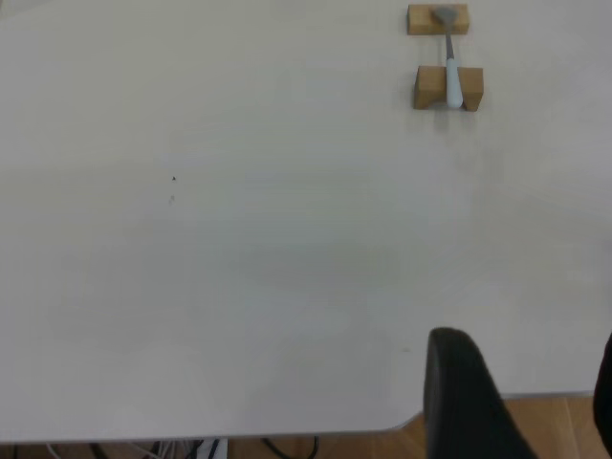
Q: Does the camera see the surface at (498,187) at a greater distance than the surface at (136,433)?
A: yes
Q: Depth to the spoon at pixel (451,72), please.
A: The camera is 55.3 cm from the spoon at pixel (451,72).
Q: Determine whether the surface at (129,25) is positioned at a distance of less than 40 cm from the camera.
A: no
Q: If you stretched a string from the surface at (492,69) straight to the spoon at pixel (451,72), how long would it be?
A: Close to 7.2 cm.
